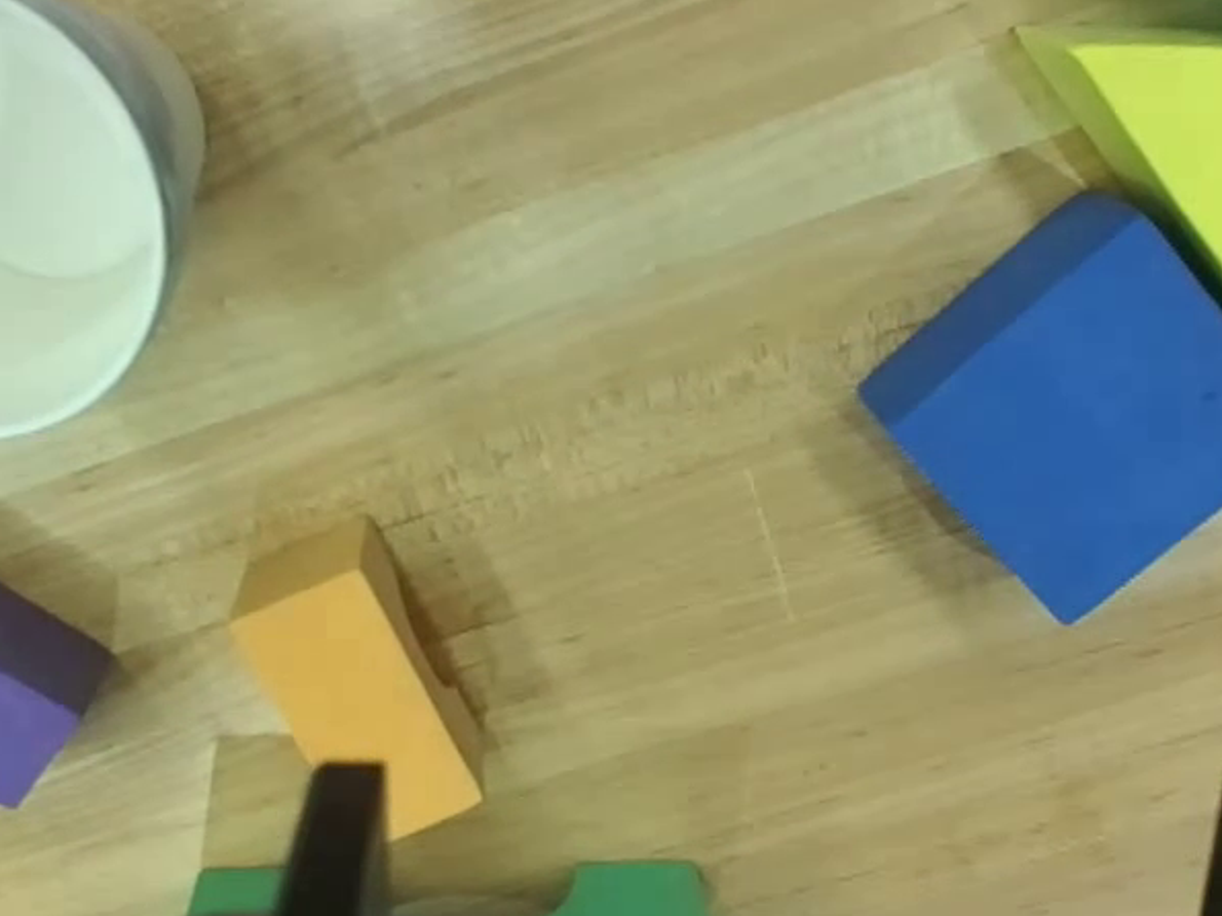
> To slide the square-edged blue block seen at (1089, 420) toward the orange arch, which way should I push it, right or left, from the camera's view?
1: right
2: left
2
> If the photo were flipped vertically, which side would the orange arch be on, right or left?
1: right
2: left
2
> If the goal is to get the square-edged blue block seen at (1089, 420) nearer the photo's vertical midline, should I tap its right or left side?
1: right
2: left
1
